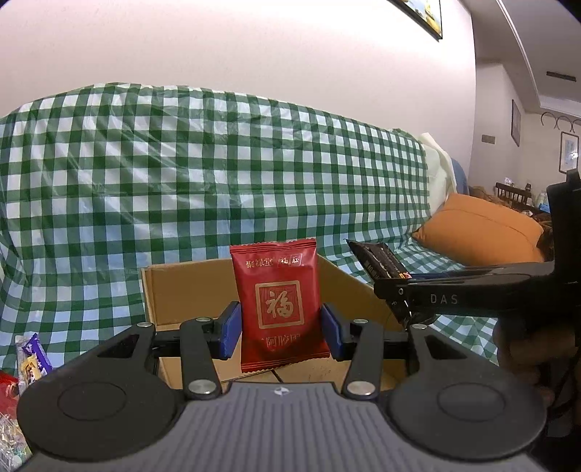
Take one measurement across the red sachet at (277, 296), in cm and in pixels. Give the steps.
Actual size ~ 6.9 cm
Endpoints: (271, 242), (285, 364)
Apparent size = sqrt((285 - 271)**2 + (364 - 242)**2) = 123 px
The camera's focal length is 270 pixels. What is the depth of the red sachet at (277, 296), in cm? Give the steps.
Depth = focal length * actual size / apparent size = 270 * 6.9 / 123 = 15.1 cm
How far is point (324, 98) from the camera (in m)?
0.826
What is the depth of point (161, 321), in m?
0.364
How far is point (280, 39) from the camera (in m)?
0.675
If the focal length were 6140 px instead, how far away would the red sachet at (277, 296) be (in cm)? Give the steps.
Depth = focal length * actual size / apparent size = 6140 * 6.9 / 123 = 344.4 cm
